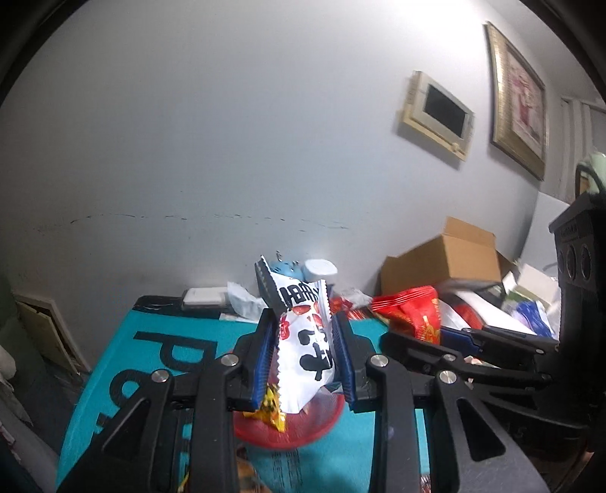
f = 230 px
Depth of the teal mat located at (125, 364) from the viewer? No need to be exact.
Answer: Roughly 28 centimeters.
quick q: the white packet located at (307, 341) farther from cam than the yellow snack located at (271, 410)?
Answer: No.
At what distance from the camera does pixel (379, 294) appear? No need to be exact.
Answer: It's roughly 63 centimeters from the lens.
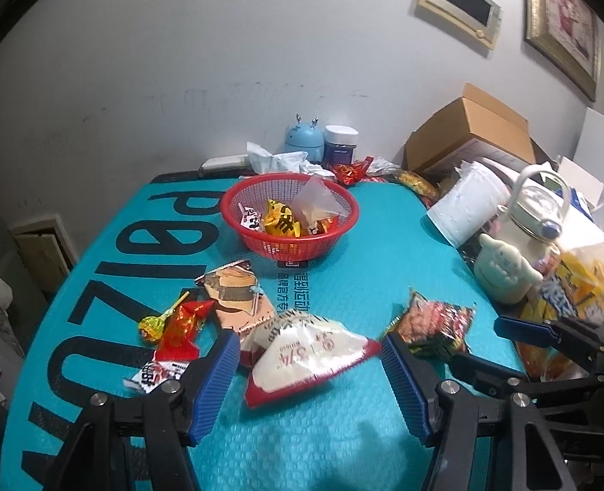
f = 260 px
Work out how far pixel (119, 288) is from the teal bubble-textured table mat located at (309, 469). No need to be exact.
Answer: 29 centimeters
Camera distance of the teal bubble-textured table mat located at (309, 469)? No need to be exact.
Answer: Close to 14 centimeters.
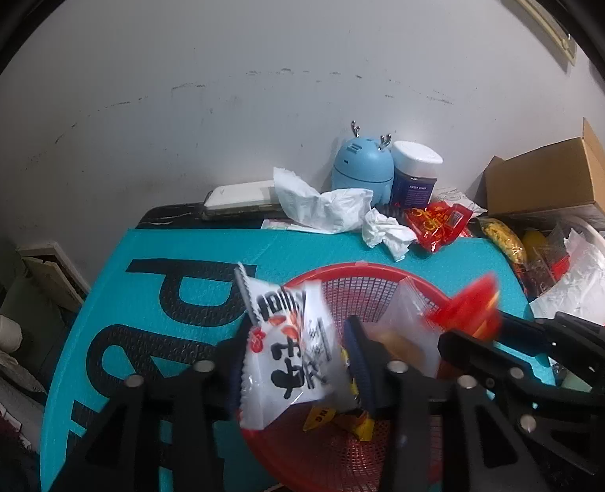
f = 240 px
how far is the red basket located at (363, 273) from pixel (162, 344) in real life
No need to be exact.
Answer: They're about 20 centimeters apart.
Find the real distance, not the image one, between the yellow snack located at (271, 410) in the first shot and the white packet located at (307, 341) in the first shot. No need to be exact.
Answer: Somewhere around 23 centimeters.
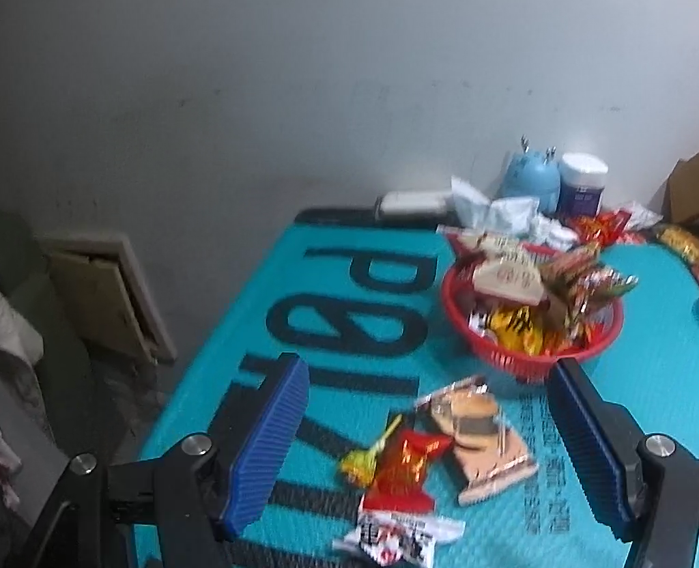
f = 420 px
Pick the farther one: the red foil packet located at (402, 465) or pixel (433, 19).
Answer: I think pixel (433, 19).
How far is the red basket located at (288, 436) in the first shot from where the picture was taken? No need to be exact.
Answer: Depth: 24 centimeters.
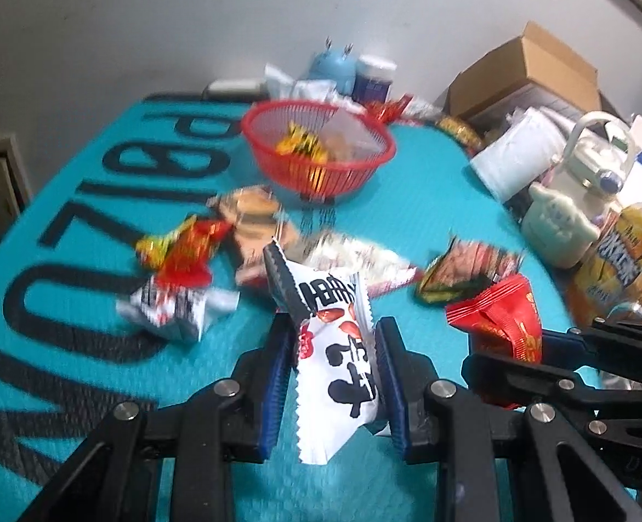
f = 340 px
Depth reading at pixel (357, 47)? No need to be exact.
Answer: It's 54 centimeters away.
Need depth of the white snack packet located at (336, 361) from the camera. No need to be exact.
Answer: About 10 centimeters.
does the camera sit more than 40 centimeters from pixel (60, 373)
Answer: No.
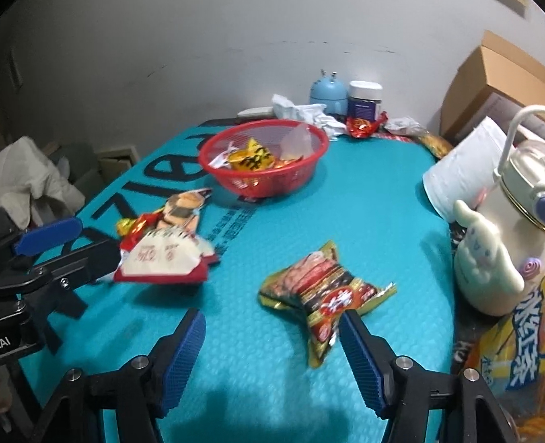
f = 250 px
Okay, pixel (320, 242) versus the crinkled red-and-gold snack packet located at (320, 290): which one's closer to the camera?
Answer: The crinkled red-and-gold snack packet located at (320, 290) is the nearer one.
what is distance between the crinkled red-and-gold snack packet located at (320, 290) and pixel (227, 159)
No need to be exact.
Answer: approx 23 centimeters
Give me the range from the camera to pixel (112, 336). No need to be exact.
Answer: Pixel (112, 336) sits about 20 centimeters away.
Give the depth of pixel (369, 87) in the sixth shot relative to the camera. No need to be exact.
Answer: Its depth is about 42 centimeters.
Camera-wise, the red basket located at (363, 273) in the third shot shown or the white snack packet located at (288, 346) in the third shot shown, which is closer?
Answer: The white snack packet is nearer.
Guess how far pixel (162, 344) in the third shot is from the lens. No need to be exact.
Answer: Close to 19 centimeters.
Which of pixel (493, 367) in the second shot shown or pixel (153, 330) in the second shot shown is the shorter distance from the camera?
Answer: Pixel (493, 367) in the second shot shown is nearer the lens.
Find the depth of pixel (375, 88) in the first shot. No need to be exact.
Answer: Maybe 39 centimeters.
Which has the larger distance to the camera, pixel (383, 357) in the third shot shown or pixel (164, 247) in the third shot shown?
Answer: The farther one is pixel (164, 247) in the third shot shown.
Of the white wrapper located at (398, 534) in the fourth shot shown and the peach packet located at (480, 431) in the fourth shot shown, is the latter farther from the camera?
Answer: Yes.
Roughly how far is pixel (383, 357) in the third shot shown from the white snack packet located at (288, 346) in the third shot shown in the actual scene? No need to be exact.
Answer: Close to 4 centimeters.
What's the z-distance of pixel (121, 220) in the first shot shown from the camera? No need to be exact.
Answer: Roughly 41 centimeters.
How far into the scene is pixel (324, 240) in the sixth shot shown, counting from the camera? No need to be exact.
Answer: Its depth is about 26 centimeters.
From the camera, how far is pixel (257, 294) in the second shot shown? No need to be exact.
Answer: Pixel (257, 294) in the second shot shown sits about 26 centimeters away.
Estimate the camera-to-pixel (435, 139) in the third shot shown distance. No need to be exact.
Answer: Somewhere near 31 centimeters.
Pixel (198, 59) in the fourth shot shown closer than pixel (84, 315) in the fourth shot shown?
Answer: Yes.
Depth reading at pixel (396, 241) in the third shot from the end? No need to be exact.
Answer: About 56 centimeters from the camera.
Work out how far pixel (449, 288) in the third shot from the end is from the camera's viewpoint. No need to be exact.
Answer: Roughly 38 centimeters from the viewpoint.
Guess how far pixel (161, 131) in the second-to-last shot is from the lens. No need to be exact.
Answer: Estimated at 42 centimeters.
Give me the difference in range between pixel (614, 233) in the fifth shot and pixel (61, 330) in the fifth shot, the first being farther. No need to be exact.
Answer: Roughly 4 centimeters farther from the camera.
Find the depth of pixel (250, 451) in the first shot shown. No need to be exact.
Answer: The depth is 22 centimeters.
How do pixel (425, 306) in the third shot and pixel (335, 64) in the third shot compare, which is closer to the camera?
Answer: Pixel (425, 306) in the third shot is closer.
